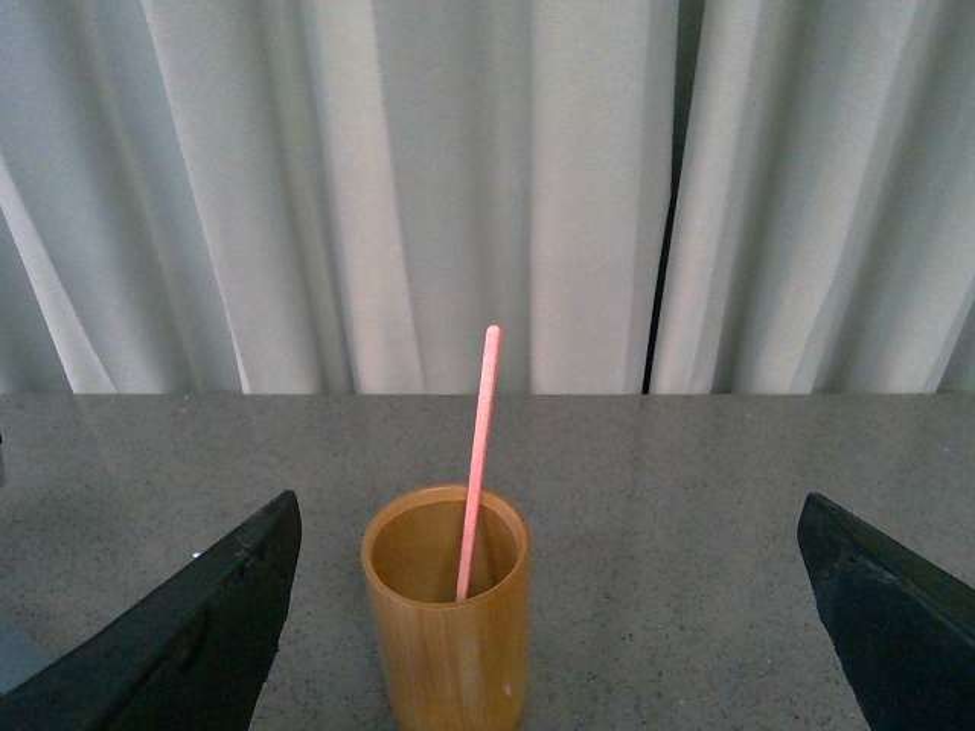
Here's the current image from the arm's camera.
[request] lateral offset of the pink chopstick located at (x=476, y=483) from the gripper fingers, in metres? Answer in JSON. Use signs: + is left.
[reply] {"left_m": 0.015}
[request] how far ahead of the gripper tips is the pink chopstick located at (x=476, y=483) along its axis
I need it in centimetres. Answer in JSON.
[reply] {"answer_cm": 16.8}
